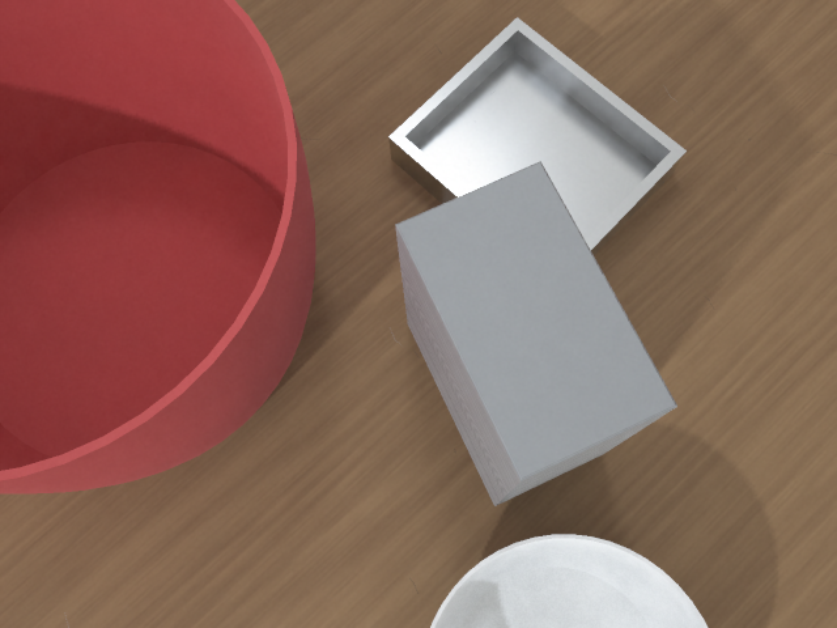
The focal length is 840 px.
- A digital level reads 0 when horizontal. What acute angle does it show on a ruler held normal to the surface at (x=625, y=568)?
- 17 degrees
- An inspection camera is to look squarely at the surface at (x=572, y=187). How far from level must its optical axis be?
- 90 degrees
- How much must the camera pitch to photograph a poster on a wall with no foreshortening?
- 73 degrees
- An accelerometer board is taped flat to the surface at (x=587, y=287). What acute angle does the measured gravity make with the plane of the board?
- 90 degrees
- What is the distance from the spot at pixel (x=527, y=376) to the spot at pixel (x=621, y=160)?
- 19.5 centimetres
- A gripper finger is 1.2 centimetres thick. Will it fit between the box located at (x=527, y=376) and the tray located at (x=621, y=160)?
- no
